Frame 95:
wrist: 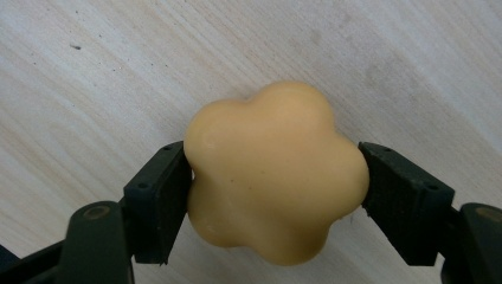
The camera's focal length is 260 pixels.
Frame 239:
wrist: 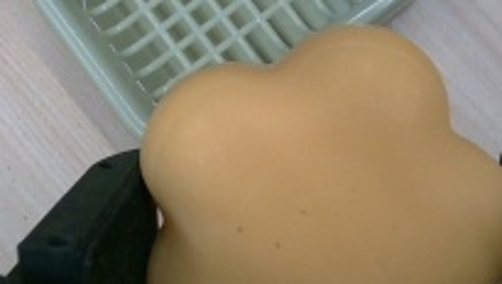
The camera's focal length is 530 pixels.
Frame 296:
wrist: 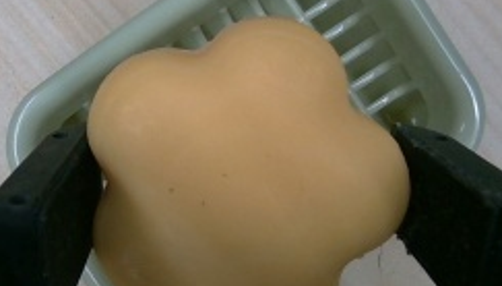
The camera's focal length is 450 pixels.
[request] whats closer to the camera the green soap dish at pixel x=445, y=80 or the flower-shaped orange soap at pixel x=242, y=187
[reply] The flower-shaped orange soap
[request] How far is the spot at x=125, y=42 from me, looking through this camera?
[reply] Roughly 0.121 meters
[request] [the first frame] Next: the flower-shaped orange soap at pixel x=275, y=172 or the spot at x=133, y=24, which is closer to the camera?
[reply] The flower-shaped orange soap at pixel x=275, y=172
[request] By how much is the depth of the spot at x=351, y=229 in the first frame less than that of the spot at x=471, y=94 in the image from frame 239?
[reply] 0.077 meters
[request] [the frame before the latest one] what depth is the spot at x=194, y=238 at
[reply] Roughly 0.079 meters
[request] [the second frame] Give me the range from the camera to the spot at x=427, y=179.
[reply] Roughly 0.078 meters
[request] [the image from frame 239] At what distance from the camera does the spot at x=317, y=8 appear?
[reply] Roughly 0.188 meters
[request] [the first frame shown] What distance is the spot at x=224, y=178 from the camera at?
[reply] Roughly 0.076 meters
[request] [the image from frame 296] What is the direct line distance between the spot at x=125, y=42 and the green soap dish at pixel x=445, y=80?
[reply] Roughly 0.090 meters
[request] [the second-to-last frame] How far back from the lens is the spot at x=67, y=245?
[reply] Roughly 0.067 meters
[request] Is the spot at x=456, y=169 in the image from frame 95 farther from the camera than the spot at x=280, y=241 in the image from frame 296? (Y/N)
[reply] Y
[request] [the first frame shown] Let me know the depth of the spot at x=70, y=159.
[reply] Roughly 0.117 meters
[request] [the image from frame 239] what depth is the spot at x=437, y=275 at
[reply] Roughly 0.077 meters
